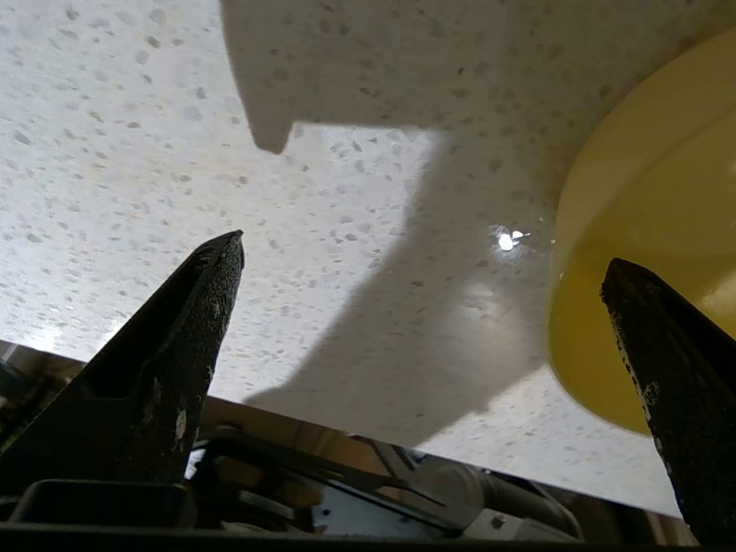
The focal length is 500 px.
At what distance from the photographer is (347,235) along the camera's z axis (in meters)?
0.175

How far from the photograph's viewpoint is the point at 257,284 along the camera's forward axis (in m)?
0.194

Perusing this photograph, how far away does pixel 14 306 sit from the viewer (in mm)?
210

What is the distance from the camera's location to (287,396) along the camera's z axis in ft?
0.785

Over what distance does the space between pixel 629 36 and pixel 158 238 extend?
161 millimetres

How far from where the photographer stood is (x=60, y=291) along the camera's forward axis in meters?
0.204

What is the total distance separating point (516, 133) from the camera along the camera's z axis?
0.144 m

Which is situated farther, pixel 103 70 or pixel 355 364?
pixel 355 364

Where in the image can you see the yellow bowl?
(731,191)

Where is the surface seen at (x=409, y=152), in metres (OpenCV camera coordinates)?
(0.013, -0.037, 0.152)

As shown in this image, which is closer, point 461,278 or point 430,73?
point 430,73

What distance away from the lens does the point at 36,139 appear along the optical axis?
158mm

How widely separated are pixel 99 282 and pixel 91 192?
4.5 centimetres

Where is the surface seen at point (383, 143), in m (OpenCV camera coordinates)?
(0.005, -0.039, 0.150)

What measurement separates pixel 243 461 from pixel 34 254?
0.201m

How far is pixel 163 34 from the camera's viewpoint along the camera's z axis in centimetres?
13.3

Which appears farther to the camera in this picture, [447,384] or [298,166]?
[447,384]

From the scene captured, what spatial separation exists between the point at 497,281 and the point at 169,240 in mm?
121
